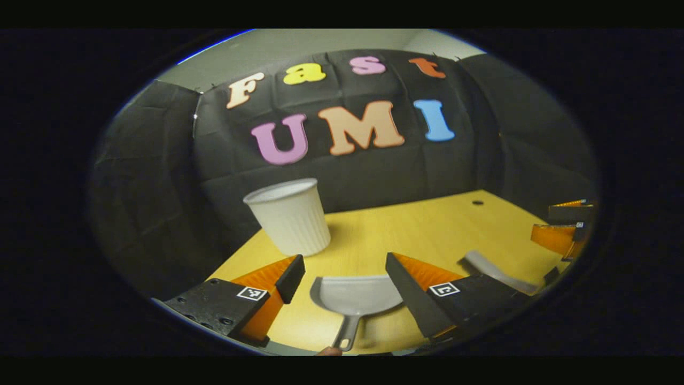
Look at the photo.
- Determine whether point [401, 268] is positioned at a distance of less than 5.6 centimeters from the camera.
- Nope.
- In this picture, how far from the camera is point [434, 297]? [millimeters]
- 63 millimeters.
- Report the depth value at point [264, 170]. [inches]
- 25.0 inches.
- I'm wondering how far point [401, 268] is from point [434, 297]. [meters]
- 0.045 meters.
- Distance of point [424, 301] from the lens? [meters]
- 0.067 meters.
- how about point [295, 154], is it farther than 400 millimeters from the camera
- Yep.
